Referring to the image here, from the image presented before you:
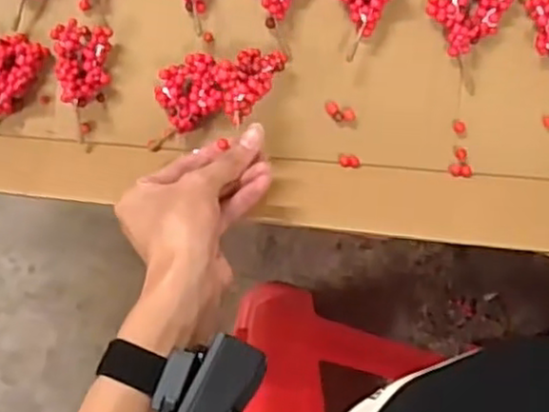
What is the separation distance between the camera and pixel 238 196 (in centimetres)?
46.3

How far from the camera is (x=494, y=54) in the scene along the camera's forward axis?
512 millimetres

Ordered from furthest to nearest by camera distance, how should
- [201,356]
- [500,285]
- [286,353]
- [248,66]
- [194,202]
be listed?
[500,285]
[286,353]
[248,66]
[194,202]
[201,356]

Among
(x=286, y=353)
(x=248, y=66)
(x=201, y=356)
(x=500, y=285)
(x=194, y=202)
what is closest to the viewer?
(x=201, y=356)

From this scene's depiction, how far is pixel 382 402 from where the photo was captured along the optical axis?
480mm

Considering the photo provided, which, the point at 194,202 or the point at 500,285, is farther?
the point at 500,285

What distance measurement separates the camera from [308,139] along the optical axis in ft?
1.708

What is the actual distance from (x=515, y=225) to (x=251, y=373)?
237 millimetres

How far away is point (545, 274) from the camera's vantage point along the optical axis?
99.8 centimetres

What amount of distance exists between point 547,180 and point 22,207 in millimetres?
793

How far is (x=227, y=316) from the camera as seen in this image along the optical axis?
101.8 centimetres

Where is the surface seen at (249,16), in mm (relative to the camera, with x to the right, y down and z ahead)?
(-18, -141, 519)

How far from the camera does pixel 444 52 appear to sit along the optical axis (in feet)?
1.688

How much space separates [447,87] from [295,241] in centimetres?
52.4

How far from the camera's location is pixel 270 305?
37.80 inches

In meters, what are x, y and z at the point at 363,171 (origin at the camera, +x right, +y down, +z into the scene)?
(0.066, -0.025, 0.523)

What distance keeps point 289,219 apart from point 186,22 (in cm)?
17.0

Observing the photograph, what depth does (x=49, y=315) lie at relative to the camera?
105.4 centimetres

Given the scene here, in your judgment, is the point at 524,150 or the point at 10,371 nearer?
the point at 524,150

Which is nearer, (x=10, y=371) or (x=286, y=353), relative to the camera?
(x=286, y=353)

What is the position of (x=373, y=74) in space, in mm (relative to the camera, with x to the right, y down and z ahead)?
(73, -97, 520)

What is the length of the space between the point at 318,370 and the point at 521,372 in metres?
0.324

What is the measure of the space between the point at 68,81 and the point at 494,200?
12.71 inches
